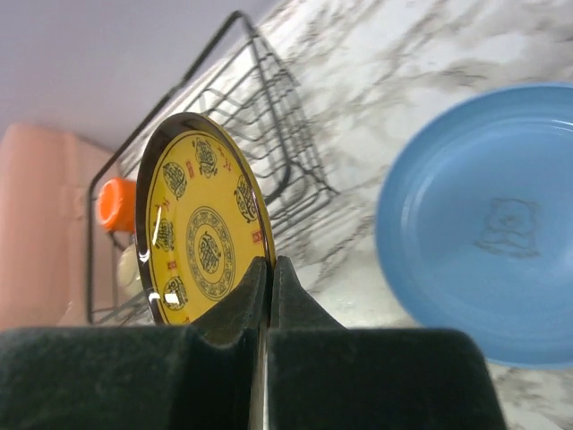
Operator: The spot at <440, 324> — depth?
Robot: approximately 26.6 cm
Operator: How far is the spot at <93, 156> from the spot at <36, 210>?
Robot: approximately 20.1 cm
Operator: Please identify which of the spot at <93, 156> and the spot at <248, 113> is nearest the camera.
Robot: the spot at <248, 113>
